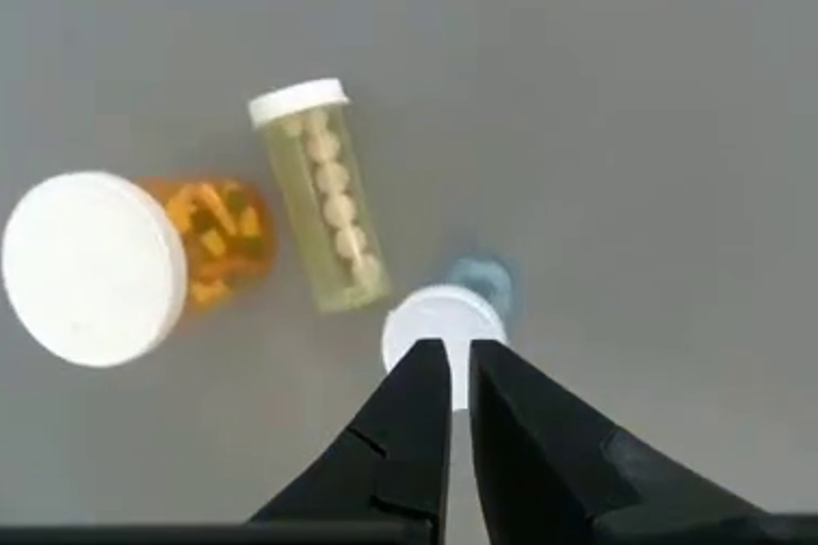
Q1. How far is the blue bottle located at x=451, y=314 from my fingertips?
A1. roughly 5.6 centimetres

